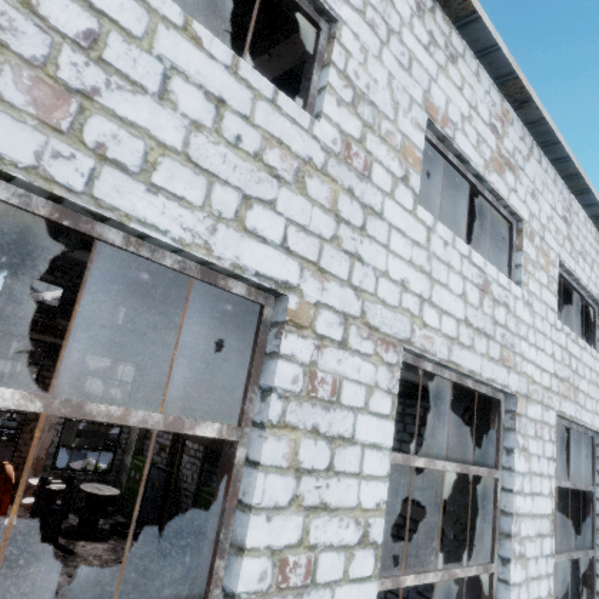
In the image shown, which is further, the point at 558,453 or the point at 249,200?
the point at 558,453

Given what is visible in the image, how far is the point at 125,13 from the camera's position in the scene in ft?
7.99

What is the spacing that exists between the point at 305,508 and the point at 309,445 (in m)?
0.43

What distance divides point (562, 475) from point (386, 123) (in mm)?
9033

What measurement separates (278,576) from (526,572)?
15.4 ft

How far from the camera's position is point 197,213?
2.79m

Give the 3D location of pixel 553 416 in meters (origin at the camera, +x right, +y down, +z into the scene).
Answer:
(3.77, 1.74, 7.63)

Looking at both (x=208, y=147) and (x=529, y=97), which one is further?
(x=529, y=97)

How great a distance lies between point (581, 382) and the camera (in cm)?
882

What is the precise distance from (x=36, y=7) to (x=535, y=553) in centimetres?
799

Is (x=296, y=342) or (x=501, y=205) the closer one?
(x=296, y=342)

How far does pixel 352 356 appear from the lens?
3.93m

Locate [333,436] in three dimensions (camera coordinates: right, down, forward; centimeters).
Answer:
(24, 106, 370)

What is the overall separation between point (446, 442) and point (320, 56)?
19.7 feet

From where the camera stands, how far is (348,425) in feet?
12.6

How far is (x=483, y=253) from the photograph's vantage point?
26.5ft

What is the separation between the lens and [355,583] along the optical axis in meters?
3.83

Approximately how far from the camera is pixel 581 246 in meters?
9.41

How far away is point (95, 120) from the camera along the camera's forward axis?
2.29 m

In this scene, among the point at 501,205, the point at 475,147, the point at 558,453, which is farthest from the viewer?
the point at 558,453

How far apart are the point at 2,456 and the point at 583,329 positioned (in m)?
30.6

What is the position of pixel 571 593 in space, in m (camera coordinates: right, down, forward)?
(5.01, 5.51, 9.78)

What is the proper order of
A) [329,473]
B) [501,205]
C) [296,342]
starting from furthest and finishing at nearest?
[501,205]
[329,473]
[296,342]
